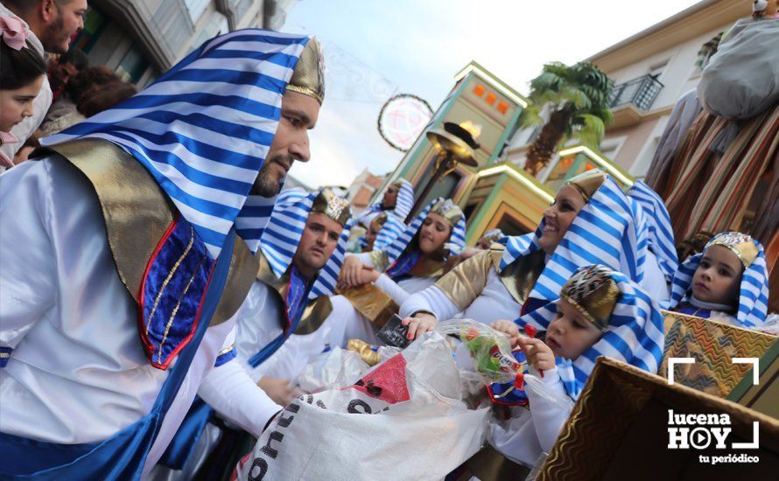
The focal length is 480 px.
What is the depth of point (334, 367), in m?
2.311
